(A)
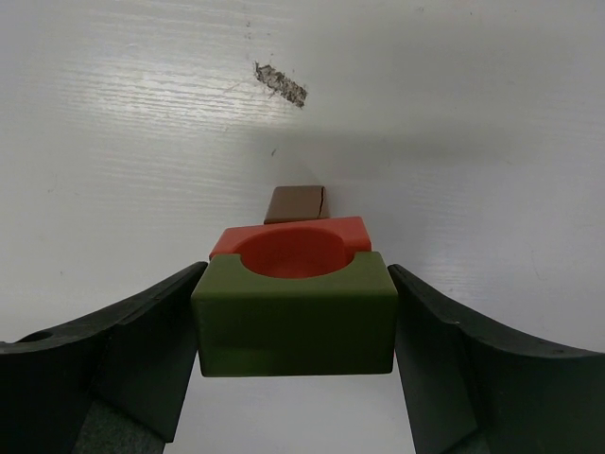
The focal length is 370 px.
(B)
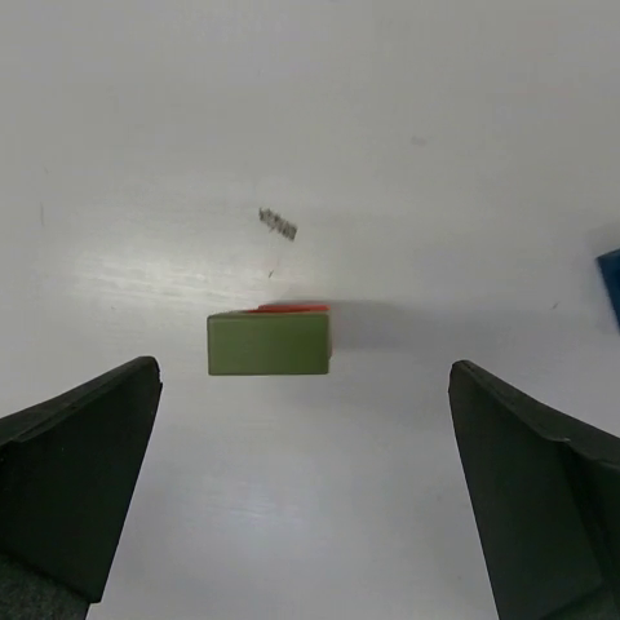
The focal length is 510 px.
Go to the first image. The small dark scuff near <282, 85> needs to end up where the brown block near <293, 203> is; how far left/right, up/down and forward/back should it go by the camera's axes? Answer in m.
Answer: right 0.007 m, down 0.064 m, back 0.015 m
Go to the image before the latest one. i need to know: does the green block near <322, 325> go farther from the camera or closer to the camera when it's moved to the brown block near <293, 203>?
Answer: farther
